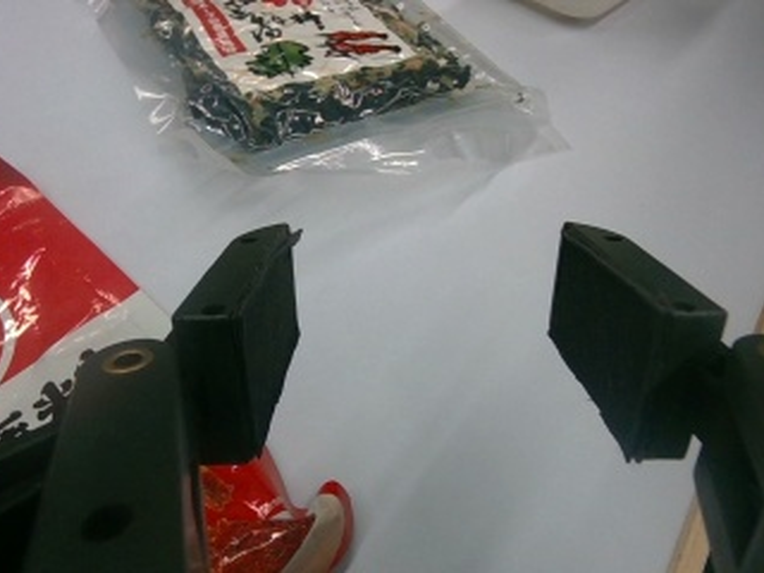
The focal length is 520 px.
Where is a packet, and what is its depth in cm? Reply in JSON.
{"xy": [280, 75], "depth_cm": 24.7}
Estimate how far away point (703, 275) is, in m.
0.22
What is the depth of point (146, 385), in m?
0.07
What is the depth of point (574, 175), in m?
0.25
